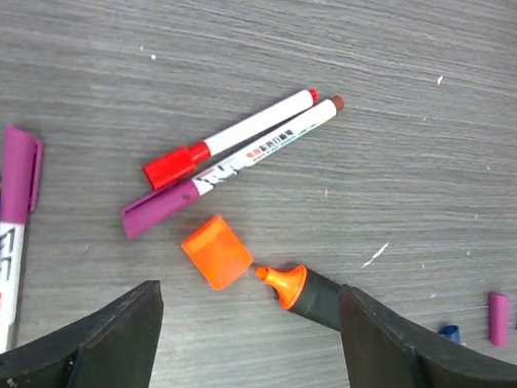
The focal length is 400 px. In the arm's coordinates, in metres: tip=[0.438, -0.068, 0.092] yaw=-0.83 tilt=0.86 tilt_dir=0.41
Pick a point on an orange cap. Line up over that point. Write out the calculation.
Orange cap: at (212, 248)
Spot straight below the gripper: (208, 268)
Gap right in the image ~ 0.002 m
Gap up in the image ~ 0.011 m
Image right, in the arm's axes = (cos(yaw), sin(yaw)) = (cos(-0.83), sin(-0.83)) = (0.675, -0.738)
Image up, in the arm's axes = (-sin(yaw), cos(yaw)) = (0.738, 0.675)
Move = gap right * image right + gap up * image up = 0.002 * (0.675, -0.738) + 0.011 * (0.738, 0.675) = (0.009, 0.006) m
Target = tip + move = (0.438, -0.068) + (0.009, 0.006) = (0.447, -0.062) m
Distance to move = sqrt(0.009**2 + 0.006**2) = 0.011 m
Lined up to begin with (within 0.02 m)? 0.011 < 0.02, so yes
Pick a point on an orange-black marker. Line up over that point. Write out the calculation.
Orange-black marker: at (310, 295)
Spot straight below the gripper: (208, 268)
Gap right in the image ~ 0.059 m
Gap up in the image ~ -0.016 m
Image right, in the arm's axes = (cos(yaw), sin(yaw)) = (cos(-0.83), sin(-0.83)) = (0.675, -0.738)
Image up, in the arm's axes = (-sin(yaw), cos(yaw)) = (0.738, 0.675)
Move = gap right * image right + gap up * image up = 0.059 * (0.675, -0.738) + (-0.016) * (0.738, 0.675) = (0.028, -0.054) m
Target = tip + move = (0.438, -0.068) + (0.028, -0.054) = (0.466, -0.122) m
Distance to move = sqrt(0.028**2 + (-0.054)**2) = 0.061 m
Lined up to begin with (within 0.02 m)? 0.061 >= 0.02, so no
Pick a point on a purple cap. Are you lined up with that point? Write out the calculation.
Purple cap: at (23, 149)
Spot straight below the gripper: (208, 268)
Gap right in the image ~ -0.083 m
Gap up in the image ~ 0.056 m
Image right, in the arm's axes = (cos(yaw), sin(yaw)) = (cos(-0.83), sin(-0.83)) = (0.675, -0.738)
Image up, in the arm's axes = (-sin(yaw), cos(yaw)) = (0.738, 0.675)
Move = gap right * image right + gap up * image up = -0.083 * (0.675, -0.738) + 0.056 * (0.738, 0.675) = (-0.015, 0.099) m
Target = tip + move = (0.438, -0.068) + (-0.015, 0.099) = (0.423, 0.031) m
Distance to move = sqrt((-0.015)**2 + 0.099**2) = 0.100 m
Lined up (within 0.02 m)? 0.100 >= 0.02, so no
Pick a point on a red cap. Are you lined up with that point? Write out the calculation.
Red cap: at (181, 162)
Spot straight below the gripper: (208, 268)
Gap right in the image ~ -0.014 m
Gap up in the image ~ 0.055 m
Image right, in the arm's axes = (cos(yaw), sin(yaw)) = (cos(-0.83), sin(-0.83)) = (0.675, -0.738)
Image up, in the arm's axes = (-sin(yaw), cos(yaw)) = (0.738, 0.675)
Move = gap right * image right + gap up * image up = -0.014 * (0.675, -0.738) + 0.055 * (0.738, 0.675) = (0.031, 0.047) m
Target = tip + move = (0.438, -0.068) + (0.031, 0.047) = (0.469, -0.021) m
Distance to move = sqrt(0.031**2 + 0.047**2) = 0.056 m
Lined up (within 0.02 m)? 0.056 >= 0.02, so no
